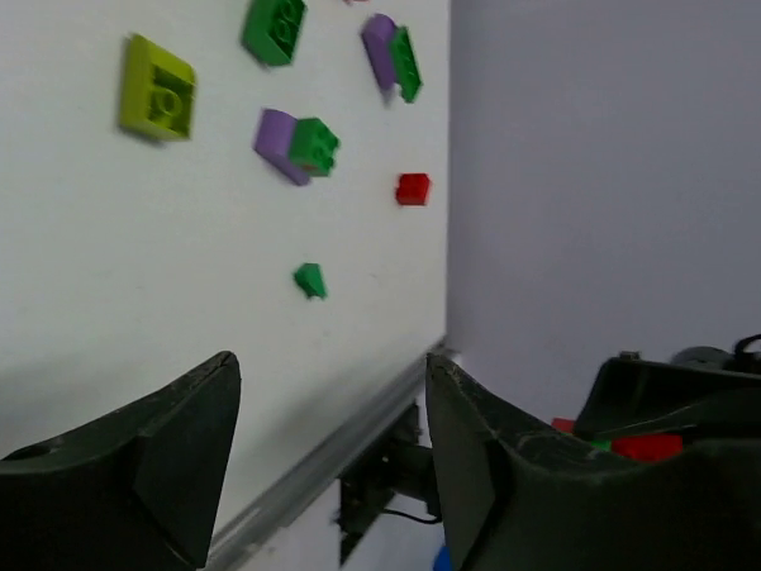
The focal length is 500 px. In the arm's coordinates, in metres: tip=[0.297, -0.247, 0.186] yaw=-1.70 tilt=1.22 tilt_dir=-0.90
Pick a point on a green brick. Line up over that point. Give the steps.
Green brick: at (272, 28)
Spot straight below the gripper: (13, 318)
Error right in the picture ~ 0.159 m
Error up in the picture ~ 0.175 m
Picture right, in the arm's axes = (cos(yaw), sin(yaw)) = (cos(-1.70), sin(-1.70)) = (-0.129, -0.992)
Picture up, in the arm's axes = (-sin(yaw), cos(yaw)) = (0.992, -0.129)
Move = error right * picture right + error up * picture up = 0.159 * (-0.129, -0.992) + 0.175 * (0.992, -0.129) = (0.153, -0.180) m
New position = tip + move = (0.297, -0.247) + (0.153, -0.180) = (0.450, -0.427) m
Length of the move = sqrt(0.153**2 + (-0.180)**2) = 0.236 m
Already lined up (within 0.02 m)? 0.236 >= 0.02, so no
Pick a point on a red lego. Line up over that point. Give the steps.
Red lego: at (413, 184)
Spot straight below the gripper: (13, 318)
Error right in the picture ~ 0.412 m
Error up in the picture ~ 0.096 m
Picture right, in the arm's axes = (cos(yaw), sin(yaw)) = (cos(-1.70), sin(-1.70)) = (-0.129, -0.992)
Picture up, in the arm's axes = (-sin(yaw), cos(yaw)) = (0.992, -0.129)
Move = error right * picture right + error up * picture up = 0.412 * (-0.129, -0.992) + 0.096 * (0.992, -0.129) = (0.042, -0.421) m
New position = tip + move = (0.297, -0.247) + (0.042, -0.421) = (0.339, -0.668) m
Length of the move = sqrt(0.042**2 + (-0.421)**2) = 0.423 m
Already lined up (within 0.02 m)? 0.423 >= 0.02, so no
